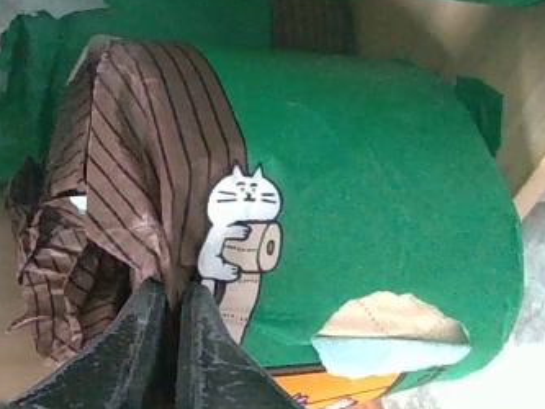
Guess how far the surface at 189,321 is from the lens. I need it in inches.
About 4.6 inches from the camera.
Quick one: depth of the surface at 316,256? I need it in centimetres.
15.0 centimetres, roughly.
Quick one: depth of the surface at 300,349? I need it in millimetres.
Approximately 151 millimetres.
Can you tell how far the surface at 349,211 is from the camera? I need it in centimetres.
15.5 centimetres.
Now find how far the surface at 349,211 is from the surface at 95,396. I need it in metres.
That's roughly 0.090 metres.
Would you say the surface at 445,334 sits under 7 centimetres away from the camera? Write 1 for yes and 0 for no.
0
